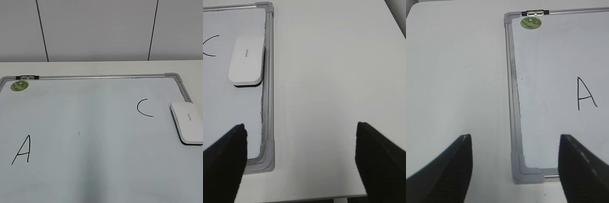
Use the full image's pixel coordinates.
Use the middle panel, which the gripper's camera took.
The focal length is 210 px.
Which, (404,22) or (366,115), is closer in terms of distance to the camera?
(366,115)

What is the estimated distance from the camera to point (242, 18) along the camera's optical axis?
0.513m

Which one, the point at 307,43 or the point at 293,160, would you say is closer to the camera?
the point at 293,160

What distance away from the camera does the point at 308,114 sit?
0.354 metres

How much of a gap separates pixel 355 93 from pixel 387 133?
0.292 feet

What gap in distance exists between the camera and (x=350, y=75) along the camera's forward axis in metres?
0.402

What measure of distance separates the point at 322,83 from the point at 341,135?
0.111 meters

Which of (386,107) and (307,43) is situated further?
(307,43)

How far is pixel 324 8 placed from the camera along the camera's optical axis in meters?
0.533

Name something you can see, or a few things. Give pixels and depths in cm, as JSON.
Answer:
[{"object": "table", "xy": [335, 84], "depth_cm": 39.0}, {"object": "eraser", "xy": [246, 60], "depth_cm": 40.1}]

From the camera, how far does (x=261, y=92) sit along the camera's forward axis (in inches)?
14.76

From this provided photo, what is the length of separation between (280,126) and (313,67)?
14.5 centimetres

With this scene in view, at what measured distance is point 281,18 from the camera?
1.693 feet

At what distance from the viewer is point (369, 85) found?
386 millimetres

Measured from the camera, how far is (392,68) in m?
0.409

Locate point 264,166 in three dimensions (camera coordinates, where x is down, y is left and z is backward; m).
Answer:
(0.090, 0.056, -0.291)

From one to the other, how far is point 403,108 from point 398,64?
0.343 feet

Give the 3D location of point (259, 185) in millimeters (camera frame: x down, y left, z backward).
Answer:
(116, 62, -292)
